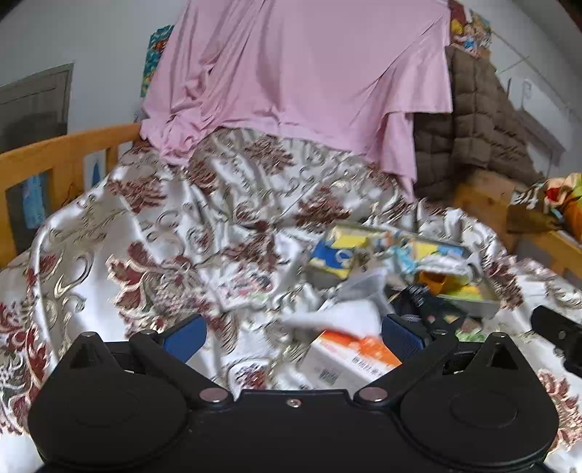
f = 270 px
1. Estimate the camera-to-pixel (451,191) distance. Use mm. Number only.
839
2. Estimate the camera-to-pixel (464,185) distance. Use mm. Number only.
790
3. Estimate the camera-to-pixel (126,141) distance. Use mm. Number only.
663
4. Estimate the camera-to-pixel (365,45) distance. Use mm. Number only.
939
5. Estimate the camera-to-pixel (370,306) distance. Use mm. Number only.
321
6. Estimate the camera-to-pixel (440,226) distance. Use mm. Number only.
690
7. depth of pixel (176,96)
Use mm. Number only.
942
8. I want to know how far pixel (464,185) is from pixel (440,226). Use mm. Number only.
258
